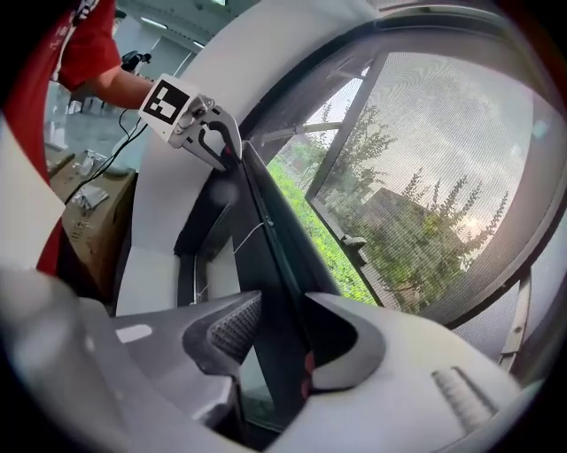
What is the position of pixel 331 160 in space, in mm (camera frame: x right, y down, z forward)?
(214, -279, 517)

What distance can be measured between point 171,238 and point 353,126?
0.950m

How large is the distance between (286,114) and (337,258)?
0.592 meters

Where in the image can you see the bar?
[265,238]

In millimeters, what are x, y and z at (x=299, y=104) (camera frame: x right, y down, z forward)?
(58, -395, 348)

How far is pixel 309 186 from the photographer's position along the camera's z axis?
597 mm

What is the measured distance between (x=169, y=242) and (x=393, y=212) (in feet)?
3.114

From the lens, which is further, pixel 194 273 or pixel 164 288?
pixel 194 273

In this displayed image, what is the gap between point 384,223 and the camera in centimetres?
35.7

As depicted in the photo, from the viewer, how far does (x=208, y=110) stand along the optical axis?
0.162m

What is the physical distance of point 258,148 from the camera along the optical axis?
1.390ft

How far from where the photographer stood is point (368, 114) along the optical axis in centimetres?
35.5

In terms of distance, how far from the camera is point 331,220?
1.674ft

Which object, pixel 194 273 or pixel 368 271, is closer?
pixel 368 271

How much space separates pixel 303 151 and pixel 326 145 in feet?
0.342

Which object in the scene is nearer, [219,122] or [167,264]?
[219,122]

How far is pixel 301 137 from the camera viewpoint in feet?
1.445

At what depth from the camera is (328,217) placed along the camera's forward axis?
20.61 inches
